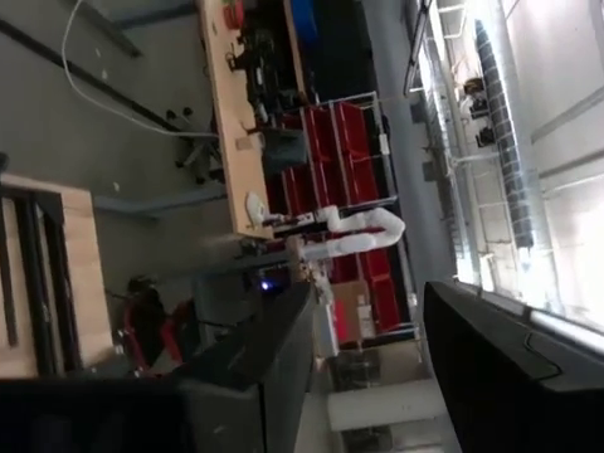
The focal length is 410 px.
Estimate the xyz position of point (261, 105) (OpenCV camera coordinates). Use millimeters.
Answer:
(-256, -780, 2652)

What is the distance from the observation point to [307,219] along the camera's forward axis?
95.90 inches

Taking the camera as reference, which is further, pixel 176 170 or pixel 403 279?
pixel 403 279

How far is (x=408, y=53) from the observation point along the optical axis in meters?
5.118

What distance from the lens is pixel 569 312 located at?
11.025 feet

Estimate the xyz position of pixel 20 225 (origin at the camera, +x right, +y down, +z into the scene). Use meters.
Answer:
(-0.451, -0.001, 0.691)

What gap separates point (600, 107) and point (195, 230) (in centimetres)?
318.4

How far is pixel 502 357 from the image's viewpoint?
6.5 cm

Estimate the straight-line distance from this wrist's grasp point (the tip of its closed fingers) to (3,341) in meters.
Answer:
0.706

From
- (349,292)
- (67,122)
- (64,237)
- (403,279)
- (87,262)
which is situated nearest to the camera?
(64,237)

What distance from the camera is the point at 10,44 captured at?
183.0cm

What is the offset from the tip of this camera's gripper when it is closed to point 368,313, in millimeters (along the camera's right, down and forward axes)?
(460, 609, 2789)

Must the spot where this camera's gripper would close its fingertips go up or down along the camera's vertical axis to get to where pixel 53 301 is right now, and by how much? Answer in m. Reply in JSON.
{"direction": "down", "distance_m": 0.106}

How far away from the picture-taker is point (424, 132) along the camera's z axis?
16.303ft

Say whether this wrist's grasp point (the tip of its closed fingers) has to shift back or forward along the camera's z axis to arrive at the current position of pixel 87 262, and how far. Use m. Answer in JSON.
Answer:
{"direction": "forward", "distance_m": 0.723}

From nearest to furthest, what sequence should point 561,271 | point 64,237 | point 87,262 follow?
point 64,237 → point 87,262 → point 561,271

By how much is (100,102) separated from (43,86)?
42.0 cm

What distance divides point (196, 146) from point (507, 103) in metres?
2.829

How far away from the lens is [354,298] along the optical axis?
2.910 meters

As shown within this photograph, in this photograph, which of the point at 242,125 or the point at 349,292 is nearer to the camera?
the point at 242,125

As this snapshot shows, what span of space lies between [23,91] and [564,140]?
12.076 feet

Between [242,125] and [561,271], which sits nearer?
[242,125]

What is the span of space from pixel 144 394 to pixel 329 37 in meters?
5.567

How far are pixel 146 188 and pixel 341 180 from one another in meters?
2.534

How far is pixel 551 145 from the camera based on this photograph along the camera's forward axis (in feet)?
11.250

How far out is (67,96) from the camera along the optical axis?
83.75 inches

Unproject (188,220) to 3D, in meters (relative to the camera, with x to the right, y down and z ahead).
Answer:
(-0.872, -0.043, 3.236)
